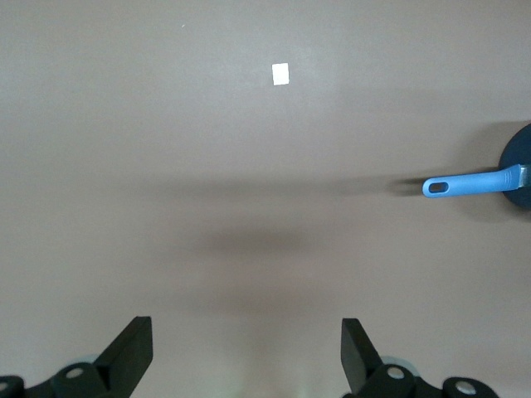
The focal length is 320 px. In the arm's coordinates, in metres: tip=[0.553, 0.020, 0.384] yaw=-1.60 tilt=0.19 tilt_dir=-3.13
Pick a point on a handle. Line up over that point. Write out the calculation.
Handle: at (469, 184)
Where the gripper would land: (259, 174)
Gap right in the image ≈ 0.300 m
Gap up in the image ≈ -0.001 m
Image right, in the arm's axes = (cos(yaw), sin(yaw)) = (cos(-1.60), sin(-1.60)) = (-0.029, -1.000)
Image up, in the arm's axes = (-sin(yaw), cos(yaw)) = (1.000, -0.029)
Move = gap right · image right + gap up · image up = 0.300 · (-0.029, -1.000) + (-0.001) · (1.000, -0.029) = (-0.010, -0.300) m
Goal = tip + move = (0.553, 0.020) + (-0.010, -0.300) = (0.543, -0.280) m
Length of the move = √((-0.010)² + (-0.300)²) = 0.300 m
Already lined up (within 0.02 m)? 0.300 ≥ 0.02, so no
